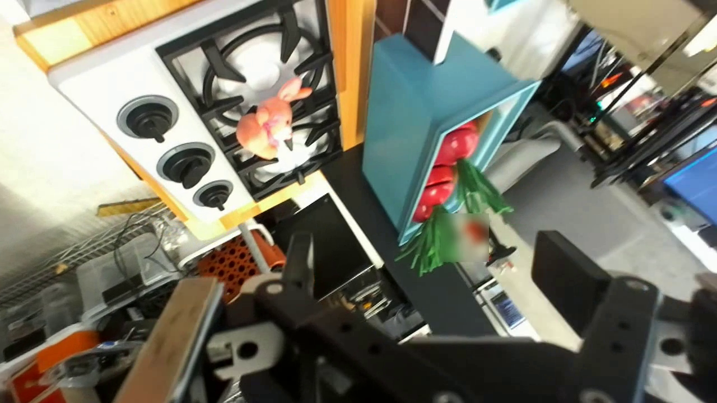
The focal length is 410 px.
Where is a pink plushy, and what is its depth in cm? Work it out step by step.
Pixel: (265, 126)
Opposite edges: (248, 150), (301, 83)
Size in the image = √((301 − 248)² + (150 − 83)²) = 85 px
Actual size ≈ 8.1 cm
Depth = focal length × actual size ÷ size in the image = 410 × 8.1 ÷ 85 = 39.1 cm
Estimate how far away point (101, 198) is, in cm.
125.3
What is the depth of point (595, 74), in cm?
206.7
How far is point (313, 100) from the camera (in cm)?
41.2
